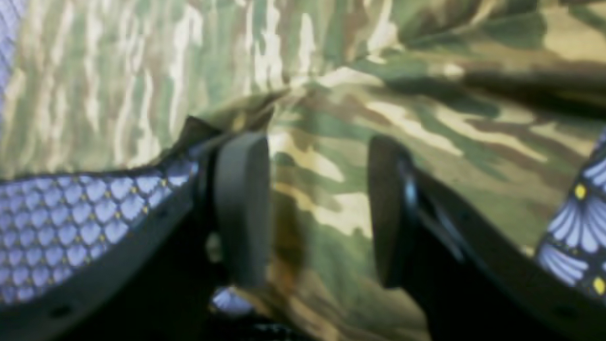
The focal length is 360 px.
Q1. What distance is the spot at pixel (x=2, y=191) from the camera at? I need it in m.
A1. 0.484m, roughly.

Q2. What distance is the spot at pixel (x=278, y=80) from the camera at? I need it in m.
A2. 0.263m, roughly.

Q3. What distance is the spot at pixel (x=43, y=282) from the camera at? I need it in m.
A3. 0.384m, roughly.

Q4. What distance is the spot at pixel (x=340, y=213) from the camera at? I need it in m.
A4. 0.207m, roughly.

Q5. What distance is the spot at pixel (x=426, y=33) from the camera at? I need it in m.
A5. 0.207m, roughly.

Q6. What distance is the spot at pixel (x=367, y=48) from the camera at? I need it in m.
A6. 0.226m, roughly.

